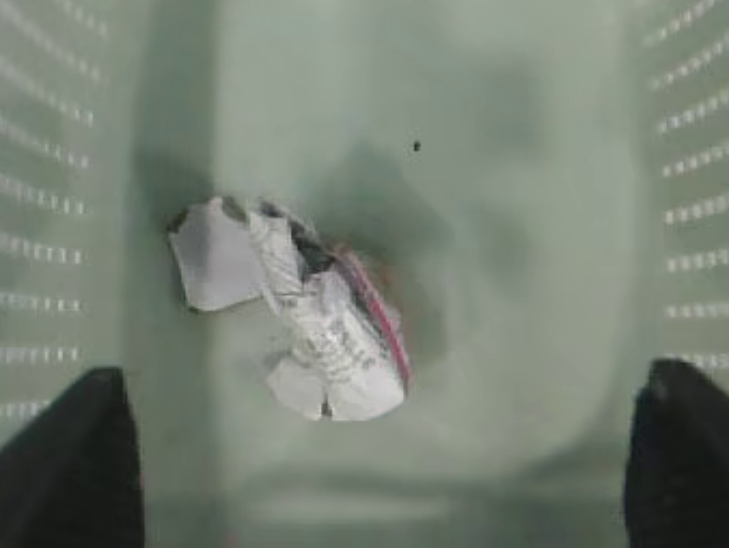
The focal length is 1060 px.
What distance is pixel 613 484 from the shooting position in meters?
0.244

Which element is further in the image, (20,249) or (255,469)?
(255,469)

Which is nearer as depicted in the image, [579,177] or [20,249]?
[20,249]

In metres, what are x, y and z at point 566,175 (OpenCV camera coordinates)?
(0.048, -0.023, 0.249)

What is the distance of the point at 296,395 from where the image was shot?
242mm

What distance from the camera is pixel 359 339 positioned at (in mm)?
220

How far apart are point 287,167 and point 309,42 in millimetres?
31

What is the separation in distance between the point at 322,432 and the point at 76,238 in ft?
0.232

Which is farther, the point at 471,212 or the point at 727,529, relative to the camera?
the point at 471,212

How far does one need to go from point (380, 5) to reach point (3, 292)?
4.33 inches

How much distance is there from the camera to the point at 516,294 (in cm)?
24.8

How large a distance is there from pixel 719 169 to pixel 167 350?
12.9 cm

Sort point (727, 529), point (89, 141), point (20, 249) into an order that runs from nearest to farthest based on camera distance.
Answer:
point (727, 529)
point (20, 249)
point (89, 141)

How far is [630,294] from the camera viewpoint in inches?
9.70

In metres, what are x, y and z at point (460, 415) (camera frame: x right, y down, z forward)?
(0.022, 0.032, 0.246)

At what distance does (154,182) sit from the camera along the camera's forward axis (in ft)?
0.819

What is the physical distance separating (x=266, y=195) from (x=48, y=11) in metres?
0.065

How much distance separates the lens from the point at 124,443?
11.1 centimetres

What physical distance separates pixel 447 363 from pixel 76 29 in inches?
4.40

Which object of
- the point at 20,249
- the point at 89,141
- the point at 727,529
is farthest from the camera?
the point at 89,141

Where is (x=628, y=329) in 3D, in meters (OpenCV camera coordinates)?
(0.061, 0.013, 0.246)

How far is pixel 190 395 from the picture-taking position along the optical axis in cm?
24.7

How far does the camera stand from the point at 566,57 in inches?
9.89
